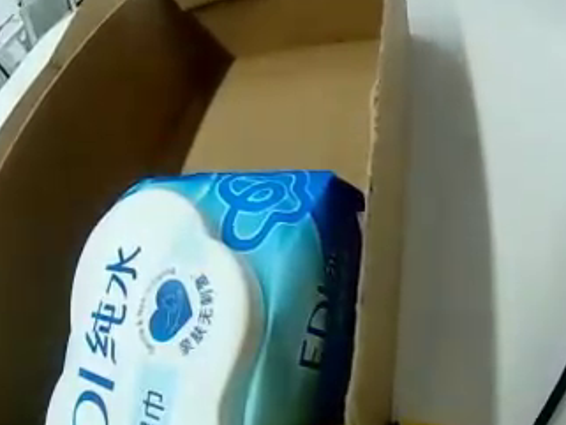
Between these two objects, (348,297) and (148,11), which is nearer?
(348,297)

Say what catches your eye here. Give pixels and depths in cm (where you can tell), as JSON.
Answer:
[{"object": "worktop", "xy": [494, 149], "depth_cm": 14.8}, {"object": "wipes pack", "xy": [168, 360], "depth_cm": 8.2}, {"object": "shoe box", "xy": [383, 186]}]

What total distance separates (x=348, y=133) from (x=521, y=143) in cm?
8.3

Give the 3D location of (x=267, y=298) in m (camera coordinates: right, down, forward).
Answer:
(-0.004, 0.021, 0.089)

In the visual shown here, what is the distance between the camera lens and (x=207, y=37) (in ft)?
0.78

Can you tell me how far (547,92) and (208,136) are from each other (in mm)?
191

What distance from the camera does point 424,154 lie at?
15.9cm

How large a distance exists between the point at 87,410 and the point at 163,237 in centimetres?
5.4

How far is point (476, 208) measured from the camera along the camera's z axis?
0.14m

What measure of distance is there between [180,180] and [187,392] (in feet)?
0.24

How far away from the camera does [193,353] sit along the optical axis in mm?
81

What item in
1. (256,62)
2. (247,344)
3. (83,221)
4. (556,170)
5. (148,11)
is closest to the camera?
(247,344)

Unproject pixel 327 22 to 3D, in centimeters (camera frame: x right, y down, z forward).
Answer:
(2.1, -12.0, 21.3)

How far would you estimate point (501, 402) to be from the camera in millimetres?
96

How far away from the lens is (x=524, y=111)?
15.2 cm

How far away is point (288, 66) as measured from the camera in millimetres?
227

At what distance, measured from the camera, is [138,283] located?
0.10 meters

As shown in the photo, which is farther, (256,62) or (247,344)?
(256,62)
